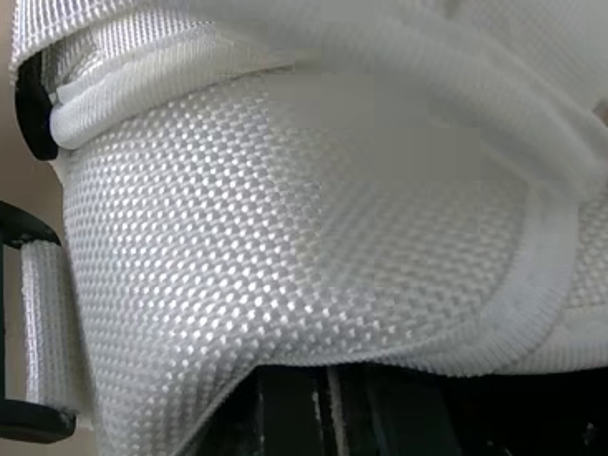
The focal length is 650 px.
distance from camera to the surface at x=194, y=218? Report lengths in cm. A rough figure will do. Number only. 7
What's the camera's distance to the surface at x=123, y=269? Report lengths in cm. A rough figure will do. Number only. 7
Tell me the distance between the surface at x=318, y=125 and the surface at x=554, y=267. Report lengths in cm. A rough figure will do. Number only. 3
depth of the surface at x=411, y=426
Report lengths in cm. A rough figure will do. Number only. 6
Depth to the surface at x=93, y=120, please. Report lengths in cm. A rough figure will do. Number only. 9
